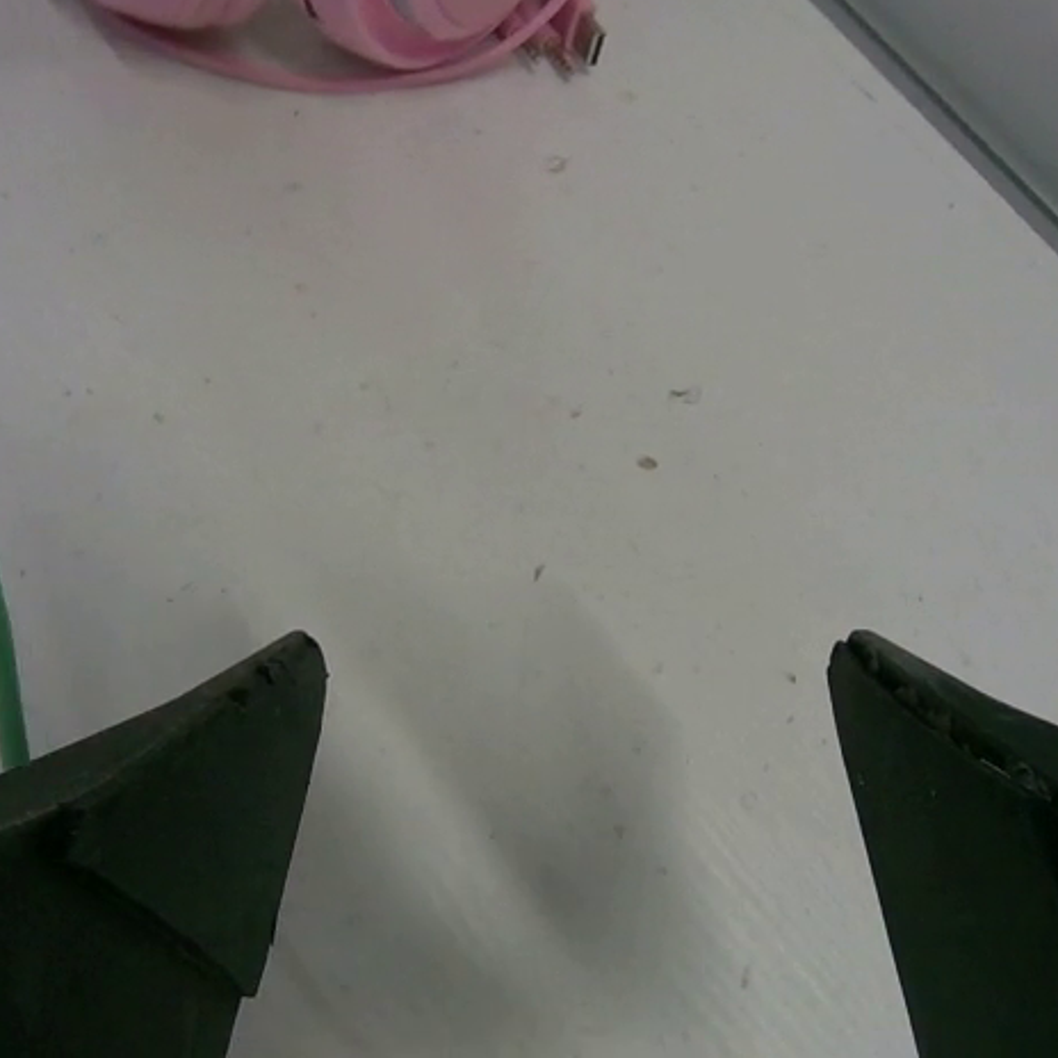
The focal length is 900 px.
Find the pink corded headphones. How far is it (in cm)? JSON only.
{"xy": [432, 21], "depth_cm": 25.2}
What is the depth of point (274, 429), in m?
0.224
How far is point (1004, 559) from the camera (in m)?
0.273
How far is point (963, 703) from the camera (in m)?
0.106
